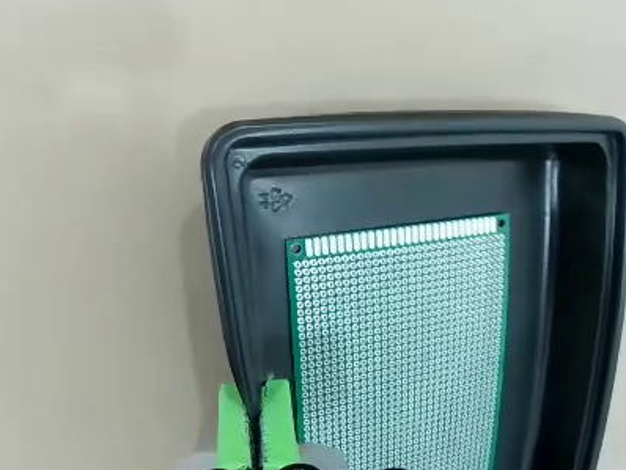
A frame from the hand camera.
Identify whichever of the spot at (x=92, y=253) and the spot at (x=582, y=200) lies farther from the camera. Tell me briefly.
The spot at (x=582, y=200), I'd say.
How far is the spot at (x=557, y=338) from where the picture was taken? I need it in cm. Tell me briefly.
Roughly 17.9 centimetres from the viewpoint.
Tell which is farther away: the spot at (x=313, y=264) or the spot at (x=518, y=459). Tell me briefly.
The spot at (x=518, y=459) sits farther back.
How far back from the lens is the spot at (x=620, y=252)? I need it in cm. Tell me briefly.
The depth is 16.2 centimetres.
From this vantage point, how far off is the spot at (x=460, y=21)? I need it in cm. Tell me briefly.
The camera is 17.1 centimetres from the spot at (x=460, y=21).
